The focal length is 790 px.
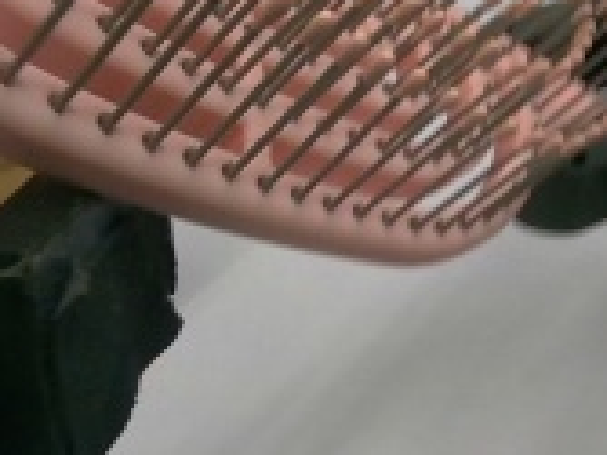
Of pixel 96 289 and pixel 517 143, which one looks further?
pixel 517 143

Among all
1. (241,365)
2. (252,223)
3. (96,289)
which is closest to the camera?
(96,289)

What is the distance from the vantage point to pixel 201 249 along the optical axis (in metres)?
0.29

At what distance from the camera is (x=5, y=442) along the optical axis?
80 mm

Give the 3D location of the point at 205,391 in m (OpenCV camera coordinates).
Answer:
(-0.028, 0.049, 0.241)

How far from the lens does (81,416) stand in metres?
0.08

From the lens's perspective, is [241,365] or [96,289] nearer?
[96,289]

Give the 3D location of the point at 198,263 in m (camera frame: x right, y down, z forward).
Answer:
(-0.037, 0.013, 0.288)

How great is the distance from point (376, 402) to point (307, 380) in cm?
2.2

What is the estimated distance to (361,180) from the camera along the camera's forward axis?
11.4cm

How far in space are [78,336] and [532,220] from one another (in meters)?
0.09

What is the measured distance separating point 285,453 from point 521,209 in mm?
116

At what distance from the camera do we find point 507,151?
0.13 meters

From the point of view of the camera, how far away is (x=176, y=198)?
0.296 ft

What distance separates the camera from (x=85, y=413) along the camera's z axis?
0.08 m

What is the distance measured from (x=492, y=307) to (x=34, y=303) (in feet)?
0.70

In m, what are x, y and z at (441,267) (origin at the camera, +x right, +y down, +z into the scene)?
(0.051, 0.015, 0.285)

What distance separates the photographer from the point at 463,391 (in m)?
0.24

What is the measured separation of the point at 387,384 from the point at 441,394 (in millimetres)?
17

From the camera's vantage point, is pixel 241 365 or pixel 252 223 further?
pixel 241 365

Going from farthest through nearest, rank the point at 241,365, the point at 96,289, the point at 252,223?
the point at 241,365, the point at 252,223, the point at 96,289

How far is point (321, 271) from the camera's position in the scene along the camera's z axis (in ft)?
0.93

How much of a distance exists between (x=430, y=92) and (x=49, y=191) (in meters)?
0.06
